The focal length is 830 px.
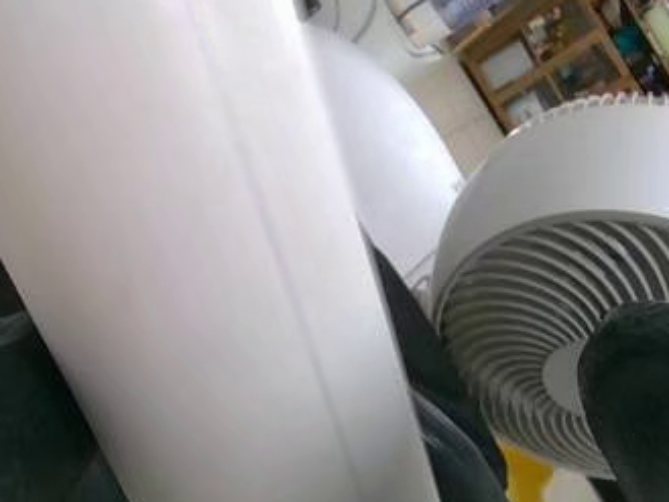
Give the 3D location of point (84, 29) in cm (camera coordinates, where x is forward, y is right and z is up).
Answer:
(6.5, -2.0, 1.8)

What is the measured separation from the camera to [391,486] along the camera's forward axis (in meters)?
0.09

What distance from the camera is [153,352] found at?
0.237ft

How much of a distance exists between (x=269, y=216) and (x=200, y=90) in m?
0.01

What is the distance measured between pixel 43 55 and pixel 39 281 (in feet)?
0.07

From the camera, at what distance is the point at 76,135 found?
0.220 ft

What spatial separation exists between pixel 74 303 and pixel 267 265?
1.8 centimetres

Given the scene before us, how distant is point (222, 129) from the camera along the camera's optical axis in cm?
6.8

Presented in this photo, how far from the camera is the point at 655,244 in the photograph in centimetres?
57.4

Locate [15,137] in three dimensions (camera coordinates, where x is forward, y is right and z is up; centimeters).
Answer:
(6.8, -2.7, 1.0)

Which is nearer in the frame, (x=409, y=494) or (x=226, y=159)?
(x=226, y=159)

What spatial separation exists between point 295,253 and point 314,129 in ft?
0.04

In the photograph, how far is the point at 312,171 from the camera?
0.08 m

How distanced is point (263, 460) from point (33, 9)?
0.04m

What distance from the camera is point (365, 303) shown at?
0.275ft

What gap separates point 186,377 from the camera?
7.3 centimetres

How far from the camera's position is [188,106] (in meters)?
0.07

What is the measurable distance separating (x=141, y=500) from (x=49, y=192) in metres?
0.04

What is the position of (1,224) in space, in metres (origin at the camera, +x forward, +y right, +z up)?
(0.075, -0.031, 0.002)
